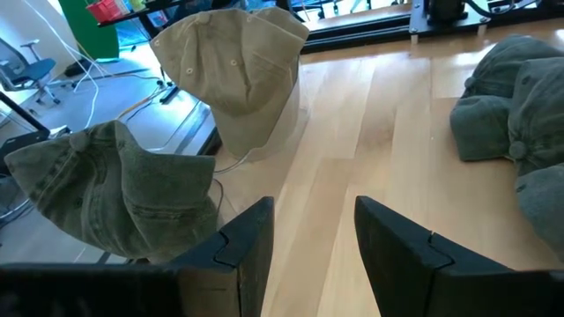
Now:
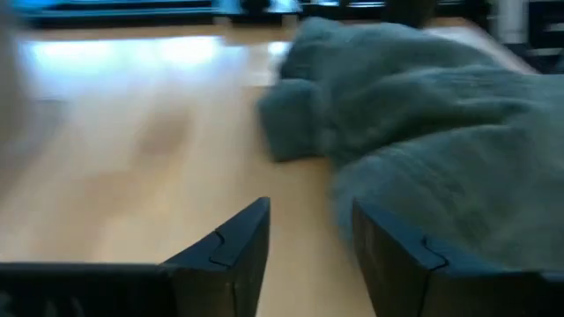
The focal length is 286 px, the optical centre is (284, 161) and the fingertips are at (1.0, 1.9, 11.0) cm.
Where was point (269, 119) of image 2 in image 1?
[457, 127]
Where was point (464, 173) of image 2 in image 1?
out of view
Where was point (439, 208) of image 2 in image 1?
out of view
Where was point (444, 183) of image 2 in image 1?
out of view
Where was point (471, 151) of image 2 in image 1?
out of view
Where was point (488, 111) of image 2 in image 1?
out of view
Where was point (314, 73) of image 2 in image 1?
[506, 90]
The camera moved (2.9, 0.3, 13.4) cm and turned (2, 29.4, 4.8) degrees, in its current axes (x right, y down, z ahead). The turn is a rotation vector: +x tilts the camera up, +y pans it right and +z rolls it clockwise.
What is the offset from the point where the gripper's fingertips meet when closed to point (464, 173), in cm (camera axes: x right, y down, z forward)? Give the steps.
Match in image 1: out of view, so can't triangulate
Estimated depth ≈ 13.4 cm
Right of the camera = (x − centre x) × depth / focal length = (464 − 284) × 13.4 / 286 = 8.4 cm
Down from the camera = (y − centre y) × depth / focal length = (173 − 161) × 13.4 / 286 = 0.6 cm
Offset = (right, down, depth) − fingertips = (8.4, 0.6, 13.4) − (1.0, 1.9, 11.0) = (7.4, -1.3, 2.4) cm
Between the fingers? no
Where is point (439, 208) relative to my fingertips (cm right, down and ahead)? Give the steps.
Match in image 1: out of view, so can't triangulate
Estimated depth ≈ 13.2 cm
Right of the camera = (x − centre x) × depth / focal length = (439 − 284) × 13.2 / 286 = 7.2 cm
Down from the camera = (y − centre y) × depth / focal length = (208 − 161) × 13.2 / 286 = 2.2 cm
Offset = (right, down, depth) − fingertips = (7.2, 2.2, 13.2) − (1.0, 1.9, 11.0) = (6.2, 0.3, 2.2) cm
Between the fingers? no
